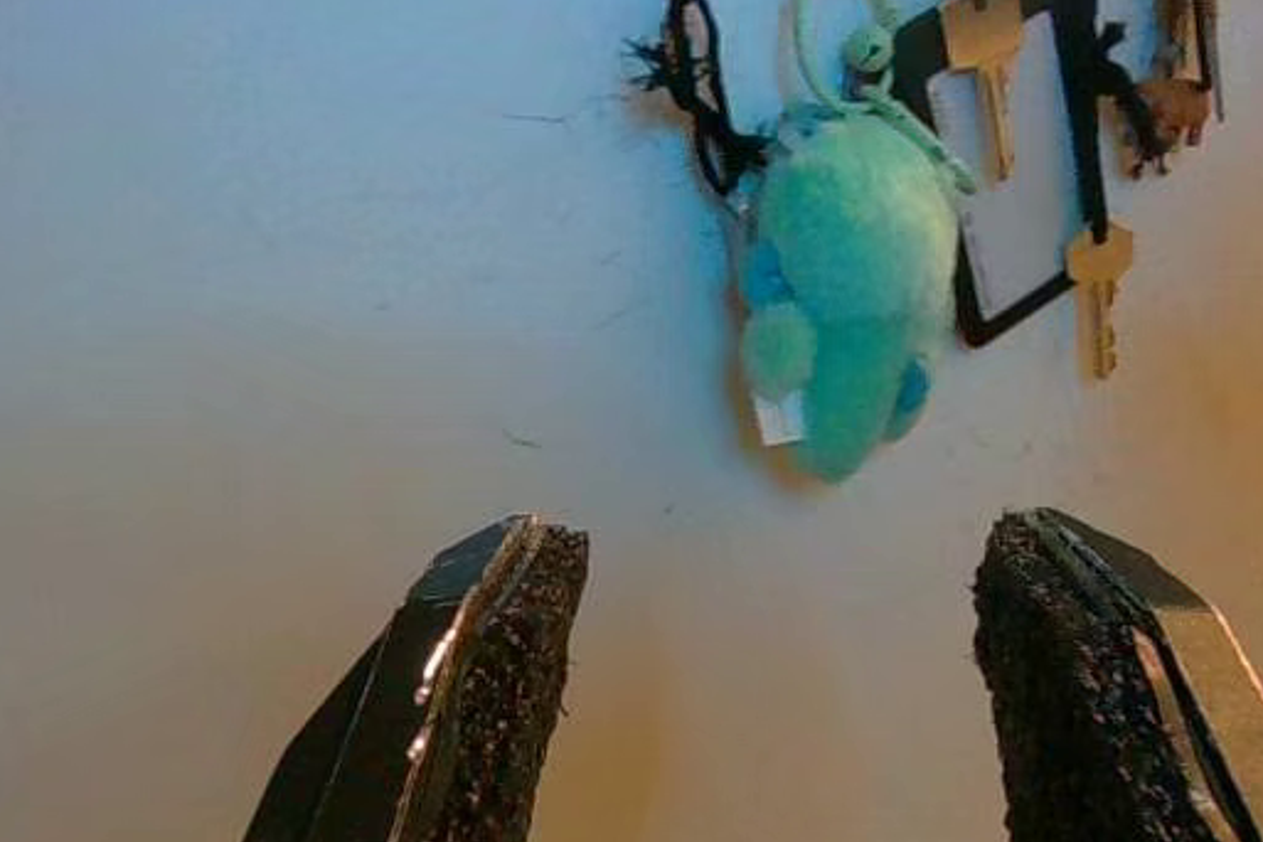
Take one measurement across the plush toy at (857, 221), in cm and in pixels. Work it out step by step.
Real span ≈ 5.5 cm
Endpoints: (756, 201), (956, 242)
Span in the image = √((956 − 756)² + (242 − 201)²) = 204 px
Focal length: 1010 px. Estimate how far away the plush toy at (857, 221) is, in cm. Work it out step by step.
Distance from the camera = focal length × real span ÷ span in the image = 1010 × 5.5 ÷ 204 = 27.2 cm
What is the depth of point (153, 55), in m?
0.219
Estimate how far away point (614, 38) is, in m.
0.254
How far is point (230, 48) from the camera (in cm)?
22.5
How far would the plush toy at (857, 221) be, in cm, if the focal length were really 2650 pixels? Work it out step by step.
Distance from the camera = focal length × real span ÷ span in the image = 2650 × 5.5 ÷ 204 = 71.4 cm
